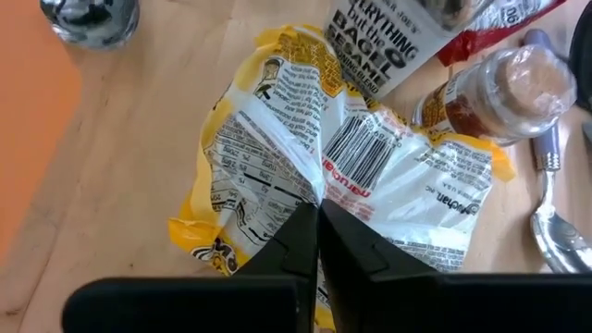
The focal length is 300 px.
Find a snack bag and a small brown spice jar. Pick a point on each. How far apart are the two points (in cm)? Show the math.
Snack bag: pixel (305, 143), depth ≈ 10.8 cm
Small brown spice jar: pixel (504, 98), depth ≈ 11.6 cm
Difference across the image ≈ 8.0 cm
Depth difference = 11.6 − 10.8 = 0.8 cm
Total distance = √(difference across the image² + depth difference²) = √(8.0² + 0.8²) = 8.0 cm
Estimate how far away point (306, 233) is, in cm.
7.9
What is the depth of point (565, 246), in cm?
15.7
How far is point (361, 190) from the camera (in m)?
0.115
